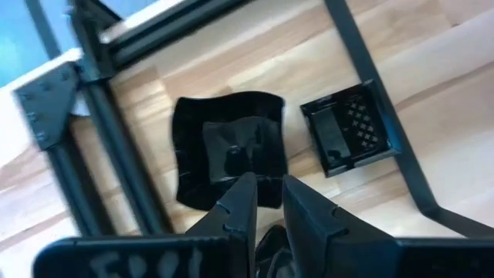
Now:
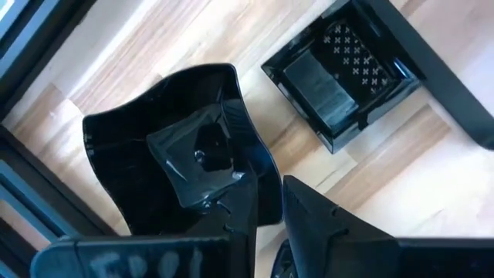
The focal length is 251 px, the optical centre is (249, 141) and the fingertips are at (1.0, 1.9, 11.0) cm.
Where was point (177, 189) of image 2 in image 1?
[211, 166]
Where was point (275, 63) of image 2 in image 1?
[308, 107]
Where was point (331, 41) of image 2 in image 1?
[349, 106]
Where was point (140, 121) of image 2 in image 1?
[207, 112]
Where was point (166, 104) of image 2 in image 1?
[228, 107]
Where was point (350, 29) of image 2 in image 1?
[364, 103]
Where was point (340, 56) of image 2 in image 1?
[352, 118]
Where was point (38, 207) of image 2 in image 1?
[119, 145]
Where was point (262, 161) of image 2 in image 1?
[279, 167]
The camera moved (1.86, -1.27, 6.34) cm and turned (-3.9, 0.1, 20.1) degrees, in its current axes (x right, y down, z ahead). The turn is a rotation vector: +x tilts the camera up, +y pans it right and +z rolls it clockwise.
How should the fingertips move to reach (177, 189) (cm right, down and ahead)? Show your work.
In image 1: (211, 166)
Lens distortion: small
With the camera's turn undone = (211, 166) rotated by (3.9, -0.1, -20.1) degrees = (219, 161)
Disparity in x = 219 - 177 = 42 px
Pixels from centre = 219 - 249 = -30 px
Depth = (focal length × move right - pixels from centre × move ahead) / disparity = (251 × 1.86 - (-30) × 6.34) / 42 = (466.86 - (-190.2)) / 42 = 657.06 / 42 = 15.6 cm
Right of the camera = (x - centre x) × depth / focal length = (177 - 249) × 15.6 / 251 = -4.5 cm
Down from the camera = (y - centre y) × depth / focal length = (189 - 141) × 15.6 / 251 = 3.0 cm
Offset = (right, down, depth) - fingertips = (-4.5, 3.0, 15.6) - (1.0, 1.9, 11.0) = (-5.5, 1.1, 4.6) cm
Between the fingers? no
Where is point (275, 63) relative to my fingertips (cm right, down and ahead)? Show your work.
In image 1: (308, 107)
Lens distortion: small
With the camera's turn undone = (308, 107) rotated by (3.9, -0.1, -20.1) degrees = (290, 71)
Disparity in x = 290 - 275 = 15 px
Pixels from centre = 290 - 249 = 41 px
Depth = (focal length × move right - pixels from centre × move ahead) / disparity = (251 × 1.86 - 41 × 6.34) / 15 = (466.86 - 259.94) / 15 = 206.92 / 15 = 13.8 cm
Right of the camera = (x - centre x) × depth / focal length = (275 - 249) × 13.8 / 251 = 1.4 cm
Down from the camera = (y - centre y) × depth / focal length = (63 - 141) × 13.8 / 251 = -4.3 cm
Offset = (right, down, depth) - fingertips = (1.4, -4.3, 13.8) - (1.0, 1.9, 11.0) = (0.4, -6.2, 2.8) cm
Between the fingers? no
